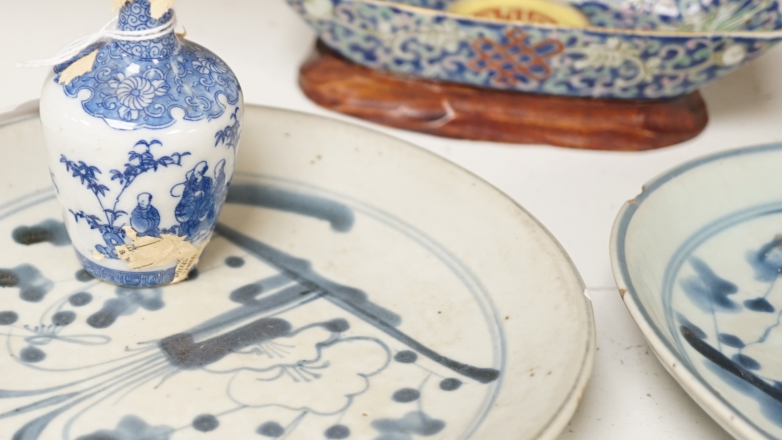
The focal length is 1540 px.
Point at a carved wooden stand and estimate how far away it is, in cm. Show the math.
Position in the image: (500, 108)
Edges: (303, 87), (703, 129)
Size in pixels = √((703 - 303)² + (129 - 87)²) = 402 px
Actual size ≈ 17.3 cm
Distance from the camera = focal length · actual size / size in pixels = 1540 · 17.3 / 402 = 66.3 cm
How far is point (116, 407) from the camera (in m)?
0.50
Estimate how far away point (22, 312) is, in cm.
54.5
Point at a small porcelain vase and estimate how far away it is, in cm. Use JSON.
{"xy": [142, 150], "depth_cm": 51.0}
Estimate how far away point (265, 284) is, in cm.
56.8
